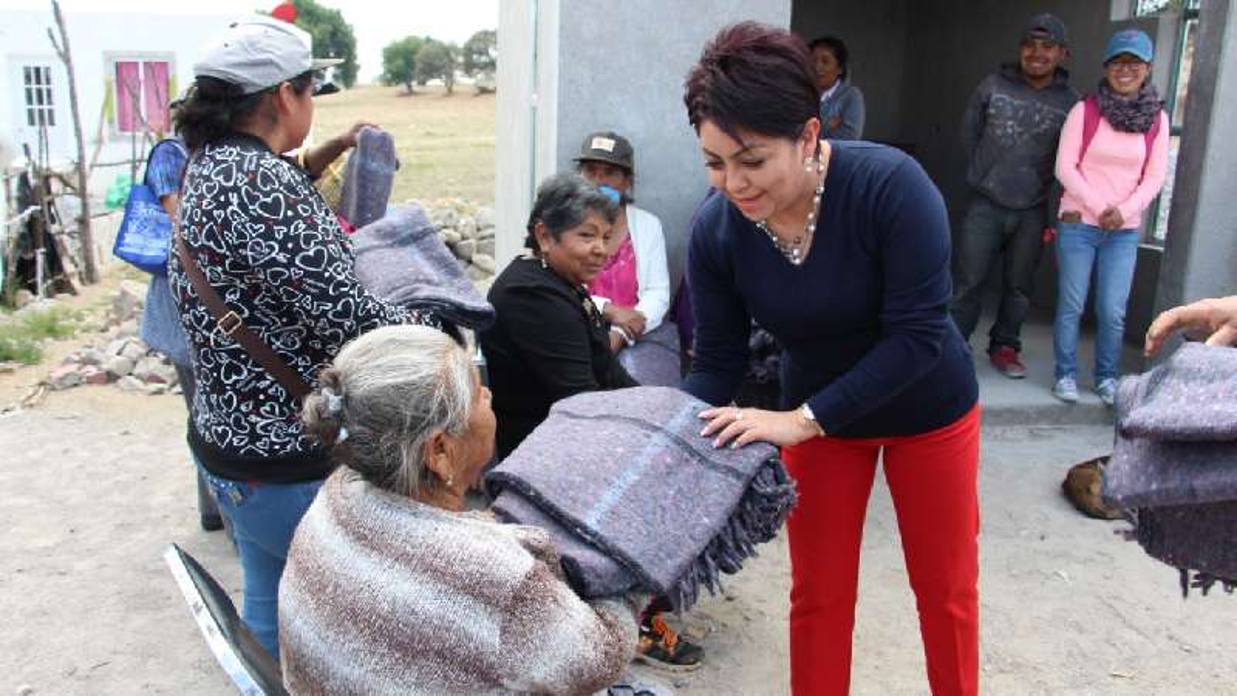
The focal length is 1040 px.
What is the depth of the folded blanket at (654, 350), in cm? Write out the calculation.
Edges: (668, 320), (668, 386)
True size ≈ 28.4 cm
Size in pixels = 386 - 320 = 66 px
Distance from the camera = focal length · true size / size in pixels = 1040 · 28.4 / 66 = 447.5 cm
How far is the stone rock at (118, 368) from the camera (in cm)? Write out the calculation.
Edges: (106, 373), (136, 360)
True size ≈ 23.4 cm
Size in pixels = √((136 - 106)² + (373 - 360)²) = 33 px
Distance from the camera = focal length · true size / size in pixels = 1040 · 23.4 / 33 = 737.5 cm
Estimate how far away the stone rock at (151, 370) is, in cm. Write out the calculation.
Edges: (131, 373), (176, 379)
True size ≈ 31.9 cm
Size in pixels = √((176 - 131)² + (379 - 373)²) = 45 px
Distance from the camera = focal length · true size / size in pixels = 1040 · 31.9 / 45 = 737.2 cm
